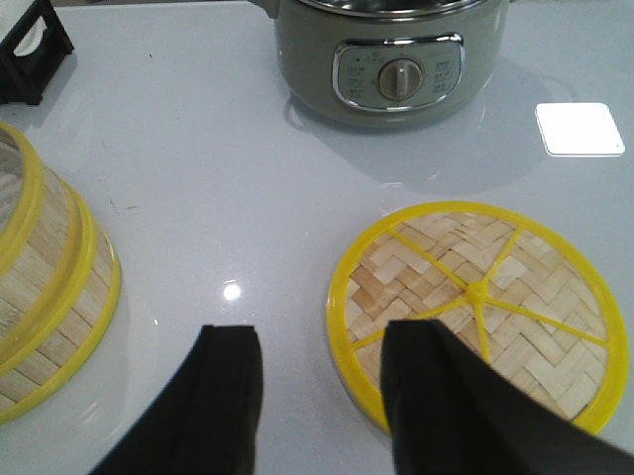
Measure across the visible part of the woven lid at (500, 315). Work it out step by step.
Physical size ≈ 21.9 cm
Opposite edges: (328, 313), (620, 318)
Apparent size = sqrt((620 - 328)^2 + (318 - 313)^2) = 292 px
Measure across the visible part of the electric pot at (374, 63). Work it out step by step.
Physical size ≈ 22.3 cm
Opposite edges: (278, 63), (494, 63)
Apparent size = 494 - 278 = 216 px
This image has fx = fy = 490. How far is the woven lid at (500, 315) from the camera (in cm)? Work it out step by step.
Depth = focal length * physical size / apparent size = 490 * 21.9 / 292 = 36.8 cm
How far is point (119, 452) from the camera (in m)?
0.074
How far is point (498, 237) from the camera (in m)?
0.407
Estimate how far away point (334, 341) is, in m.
0.372
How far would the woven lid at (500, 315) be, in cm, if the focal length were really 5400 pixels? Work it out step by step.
Depth = focal length * physical size / apparent size = 5400 * 21.9 / 292 = 405.0 cm
